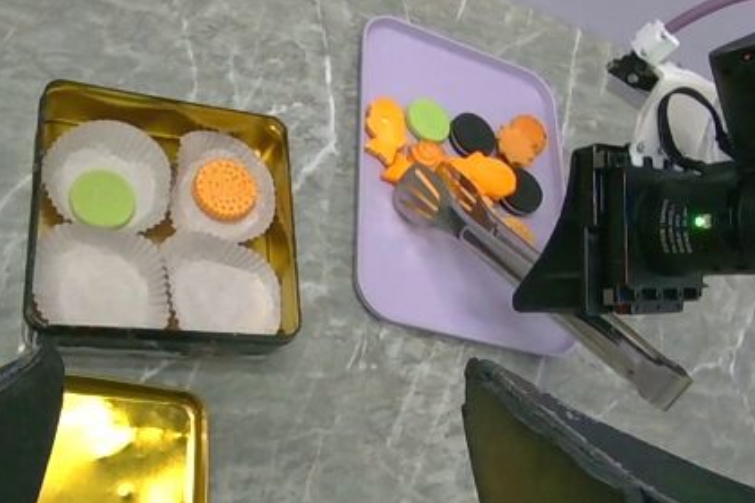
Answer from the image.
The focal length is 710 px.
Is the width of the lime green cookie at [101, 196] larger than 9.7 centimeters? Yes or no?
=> No
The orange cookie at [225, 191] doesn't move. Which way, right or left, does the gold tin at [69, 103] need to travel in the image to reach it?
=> Right
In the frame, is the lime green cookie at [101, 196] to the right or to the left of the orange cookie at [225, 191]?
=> Left
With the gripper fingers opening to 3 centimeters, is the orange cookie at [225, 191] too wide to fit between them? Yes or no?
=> Yes
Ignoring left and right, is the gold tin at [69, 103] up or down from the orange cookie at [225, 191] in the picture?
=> Up
